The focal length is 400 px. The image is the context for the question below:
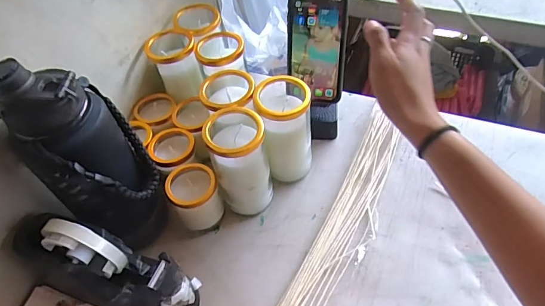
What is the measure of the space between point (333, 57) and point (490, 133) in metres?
0.268

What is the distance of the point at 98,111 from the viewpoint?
40.3 centimetres

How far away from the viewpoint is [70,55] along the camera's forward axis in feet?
1.553

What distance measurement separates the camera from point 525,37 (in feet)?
2.580

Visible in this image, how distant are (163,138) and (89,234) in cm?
18.2

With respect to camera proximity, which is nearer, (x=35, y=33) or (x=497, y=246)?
(x=497, y=246)

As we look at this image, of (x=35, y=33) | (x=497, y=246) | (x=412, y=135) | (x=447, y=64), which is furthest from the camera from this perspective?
(x=447, y=64)

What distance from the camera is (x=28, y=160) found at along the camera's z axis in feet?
1.294

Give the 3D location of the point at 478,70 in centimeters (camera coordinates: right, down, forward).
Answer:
(60.4, -24.1, 114.6)

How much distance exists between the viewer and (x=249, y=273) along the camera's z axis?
494 mm

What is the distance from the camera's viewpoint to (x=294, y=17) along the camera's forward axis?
20.75 inches

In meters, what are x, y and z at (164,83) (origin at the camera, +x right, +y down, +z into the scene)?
(-0.158, -0.102, 0.599)

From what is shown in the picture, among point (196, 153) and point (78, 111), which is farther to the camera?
point (196, 153)

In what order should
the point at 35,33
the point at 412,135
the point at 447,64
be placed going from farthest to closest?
the point at 447,64
the point at 35,33
the point at 412,135

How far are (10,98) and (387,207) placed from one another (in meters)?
0.437

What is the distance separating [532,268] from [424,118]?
0.152m

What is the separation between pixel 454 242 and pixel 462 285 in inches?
2.16

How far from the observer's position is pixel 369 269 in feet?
1.591

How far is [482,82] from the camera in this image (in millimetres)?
1106

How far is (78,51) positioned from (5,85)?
13.9 cm

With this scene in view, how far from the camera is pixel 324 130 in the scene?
608 mm

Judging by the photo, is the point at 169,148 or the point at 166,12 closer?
the point at 169,148

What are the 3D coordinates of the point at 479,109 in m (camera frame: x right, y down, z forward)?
(0.553, -0.116, 1.044)
